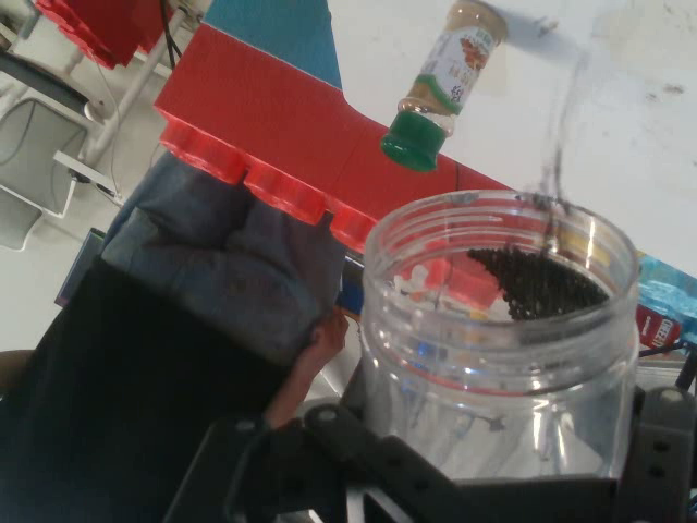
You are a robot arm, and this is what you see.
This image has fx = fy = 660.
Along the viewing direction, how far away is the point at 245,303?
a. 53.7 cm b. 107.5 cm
b
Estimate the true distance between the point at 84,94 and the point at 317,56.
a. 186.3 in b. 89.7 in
b
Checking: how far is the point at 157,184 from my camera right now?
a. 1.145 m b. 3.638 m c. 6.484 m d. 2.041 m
a
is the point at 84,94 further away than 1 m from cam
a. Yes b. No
a
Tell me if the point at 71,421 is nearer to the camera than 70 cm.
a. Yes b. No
b
